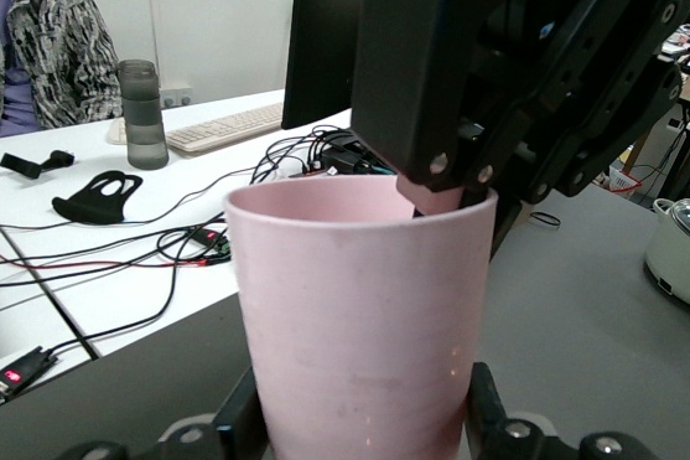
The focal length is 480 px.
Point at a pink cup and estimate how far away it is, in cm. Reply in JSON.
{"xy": [362, 294], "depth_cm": 9.3}
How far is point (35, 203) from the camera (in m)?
0.85
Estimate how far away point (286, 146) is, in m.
1.19
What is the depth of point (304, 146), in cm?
119.3
